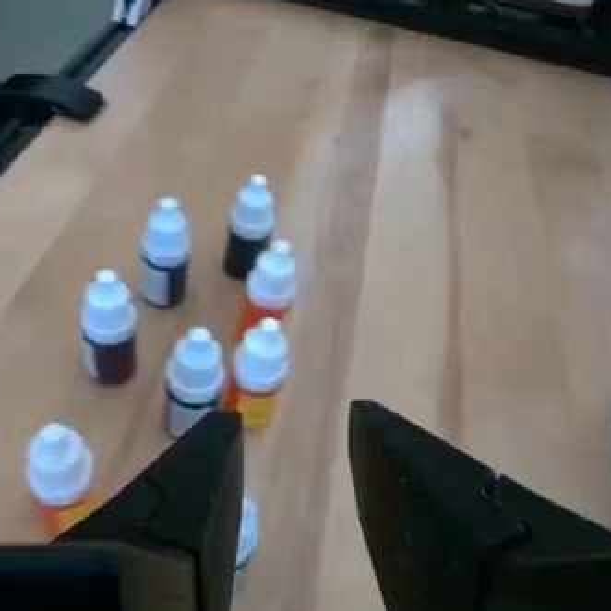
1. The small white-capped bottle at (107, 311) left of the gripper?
Yep.
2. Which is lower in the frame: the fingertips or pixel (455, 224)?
The fingertips.
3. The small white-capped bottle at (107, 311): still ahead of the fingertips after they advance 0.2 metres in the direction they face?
Nope.
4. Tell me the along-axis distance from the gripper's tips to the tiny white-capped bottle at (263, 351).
0.080 metres.
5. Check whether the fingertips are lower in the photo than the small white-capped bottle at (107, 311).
Yep.
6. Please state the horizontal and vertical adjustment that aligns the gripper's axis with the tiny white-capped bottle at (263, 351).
Left 0.003 metres; down 0.021 metres.
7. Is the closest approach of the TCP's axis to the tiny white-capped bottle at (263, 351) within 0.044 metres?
Yep.
